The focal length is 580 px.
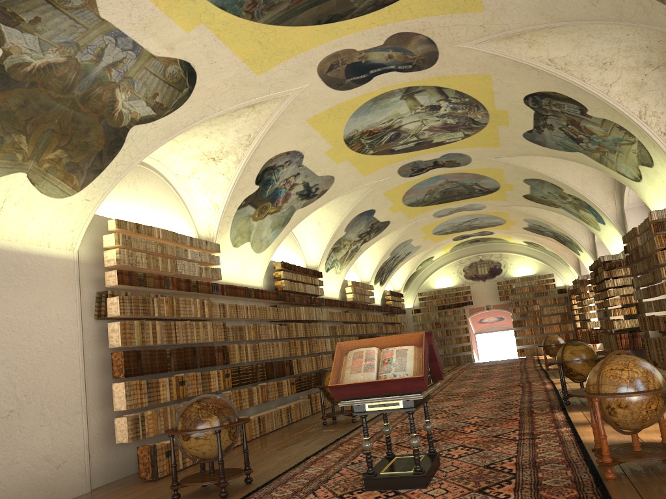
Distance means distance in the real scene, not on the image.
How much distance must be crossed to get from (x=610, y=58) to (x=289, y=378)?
1208 cm

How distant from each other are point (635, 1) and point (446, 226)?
862 inches

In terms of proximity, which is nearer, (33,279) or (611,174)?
(33,279)

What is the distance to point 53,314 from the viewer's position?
9.68 meters

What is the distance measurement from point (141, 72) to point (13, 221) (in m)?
3.13

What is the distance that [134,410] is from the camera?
37.3 feet

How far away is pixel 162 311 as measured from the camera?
11.7 meters

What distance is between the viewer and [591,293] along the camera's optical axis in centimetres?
2610

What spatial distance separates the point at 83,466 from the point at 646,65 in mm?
12510

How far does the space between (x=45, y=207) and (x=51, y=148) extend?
3.39 feet

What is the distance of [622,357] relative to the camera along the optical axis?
700 centimetres

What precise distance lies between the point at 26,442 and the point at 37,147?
14.9 feet

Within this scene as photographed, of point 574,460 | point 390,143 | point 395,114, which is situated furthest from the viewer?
point 390,143

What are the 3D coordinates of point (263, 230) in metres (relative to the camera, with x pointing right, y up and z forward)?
(-2.03, 0.89, 16.78)

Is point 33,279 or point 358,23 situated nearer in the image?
point 33,279

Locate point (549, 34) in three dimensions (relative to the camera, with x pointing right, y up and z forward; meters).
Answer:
(3.92, 4.10, 10.42)

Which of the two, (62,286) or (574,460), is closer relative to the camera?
(574,460)

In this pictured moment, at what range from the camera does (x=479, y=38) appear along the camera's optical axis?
1072cm

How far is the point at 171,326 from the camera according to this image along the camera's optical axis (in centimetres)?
1191

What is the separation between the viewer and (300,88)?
12.0 m

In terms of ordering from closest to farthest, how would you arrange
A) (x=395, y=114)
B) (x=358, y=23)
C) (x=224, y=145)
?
(x=358, y=23)
(x=224, y=145)
(x=395, y=114)

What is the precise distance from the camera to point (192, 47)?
31.2ft

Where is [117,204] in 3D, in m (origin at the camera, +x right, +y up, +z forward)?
(-4.45, 1.17, 11.91)
